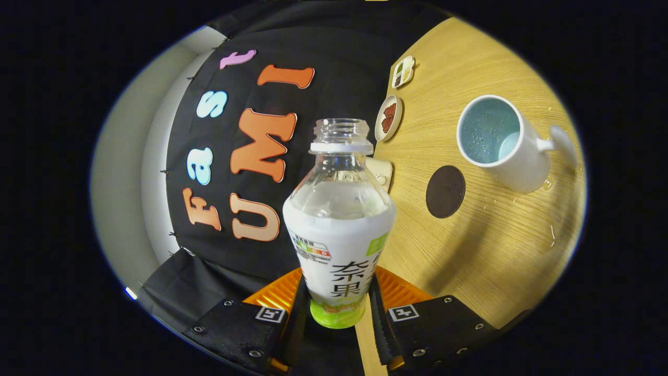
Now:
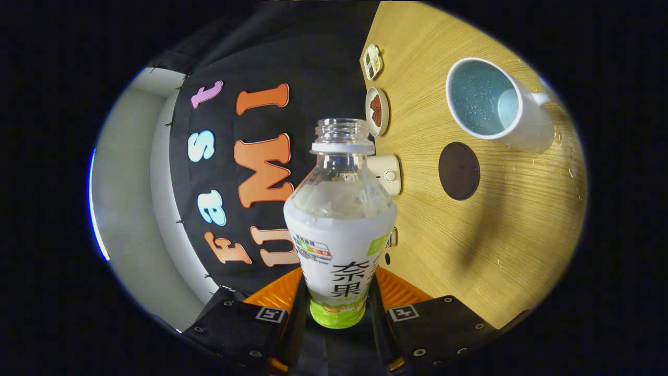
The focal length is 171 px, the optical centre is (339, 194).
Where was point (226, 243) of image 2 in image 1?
[202, 204]
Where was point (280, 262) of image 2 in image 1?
[249, 236]
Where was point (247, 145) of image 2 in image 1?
[254, 115]
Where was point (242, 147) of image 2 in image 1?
[250, 115]
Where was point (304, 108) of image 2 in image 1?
[321, 96]
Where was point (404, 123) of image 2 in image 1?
[410, 136]
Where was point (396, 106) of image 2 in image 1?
[409, 119]
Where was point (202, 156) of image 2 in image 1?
[209, 114]
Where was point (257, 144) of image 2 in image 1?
[265, 116]
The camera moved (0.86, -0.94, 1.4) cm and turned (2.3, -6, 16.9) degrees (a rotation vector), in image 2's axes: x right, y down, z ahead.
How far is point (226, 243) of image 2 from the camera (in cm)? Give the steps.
In image 1: (202, 204)
Lens distortion: too large to triangulate
Depth by eye ≈ 79.4 cm
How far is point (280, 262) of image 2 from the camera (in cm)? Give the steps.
In image 1: (249, 236)
Lens distortion: too large to triangulate
Depth by eye ≈ 80.6 cm
